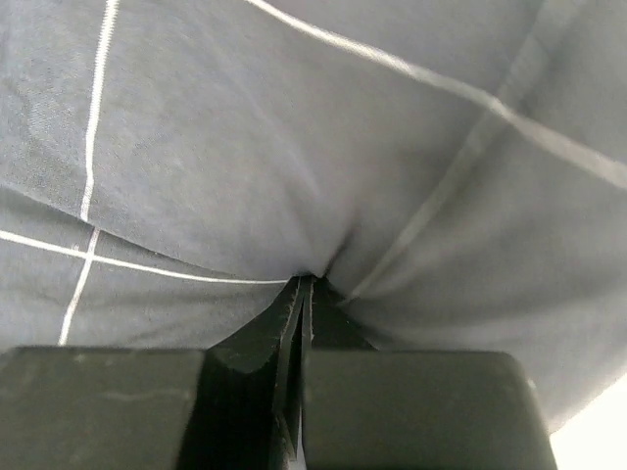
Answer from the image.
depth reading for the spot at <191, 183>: 13 centimetres
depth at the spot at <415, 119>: 11 centimetres
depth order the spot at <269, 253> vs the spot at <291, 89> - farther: the spot at <269, 253>
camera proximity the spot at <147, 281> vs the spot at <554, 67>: the spot at <554, 67>
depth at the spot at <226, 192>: 13 centimetres
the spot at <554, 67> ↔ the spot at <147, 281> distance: 15 centimetres
